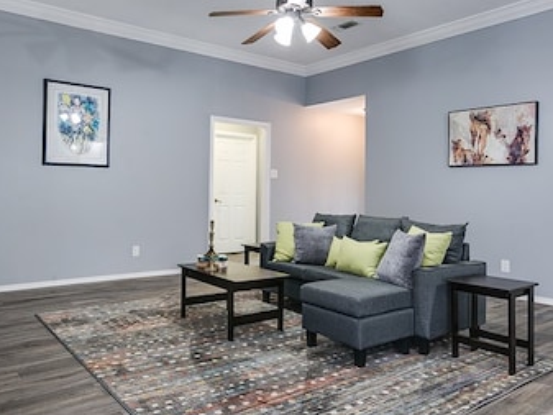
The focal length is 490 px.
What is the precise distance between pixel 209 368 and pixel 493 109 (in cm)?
410

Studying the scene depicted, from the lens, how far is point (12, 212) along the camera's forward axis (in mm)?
5001

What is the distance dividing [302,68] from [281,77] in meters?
0.39

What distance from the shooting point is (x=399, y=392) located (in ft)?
9.06

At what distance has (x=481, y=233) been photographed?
18.0ft

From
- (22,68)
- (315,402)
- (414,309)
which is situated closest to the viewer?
(315,402)

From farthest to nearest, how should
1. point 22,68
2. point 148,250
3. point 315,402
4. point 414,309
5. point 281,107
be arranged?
point 281,107 > point 148,250 > point 22,68 > point 414,309 > point 315,402

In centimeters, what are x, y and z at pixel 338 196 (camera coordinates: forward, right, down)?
(820, 102, -20)

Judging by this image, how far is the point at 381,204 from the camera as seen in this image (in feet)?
21.4

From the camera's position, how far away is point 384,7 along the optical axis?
5.07 m

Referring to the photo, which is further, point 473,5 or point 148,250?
point 148,250

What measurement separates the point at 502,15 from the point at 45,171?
5.15m

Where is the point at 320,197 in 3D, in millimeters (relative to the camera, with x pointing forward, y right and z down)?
(7928, 699, -171)

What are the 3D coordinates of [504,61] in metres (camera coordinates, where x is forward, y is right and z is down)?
(5.23, 2.40, -1.55)

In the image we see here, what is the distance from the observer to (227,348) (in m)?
3.41

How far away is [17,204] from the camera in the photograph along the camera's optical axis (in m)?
5.03

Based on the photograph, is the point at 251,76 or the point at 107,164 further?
the point at 251,76

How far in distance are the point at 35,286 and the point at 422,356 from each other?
394 centimetres

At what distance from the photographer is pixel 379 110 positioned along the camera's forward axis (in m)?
6.54

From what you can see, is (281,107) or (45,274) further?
(281,107)

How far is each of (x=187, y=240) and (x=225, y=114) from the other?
5.91 feet

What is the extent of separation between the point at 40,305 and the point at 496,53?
525cm

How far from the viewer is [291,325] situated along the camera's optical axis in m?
4.00
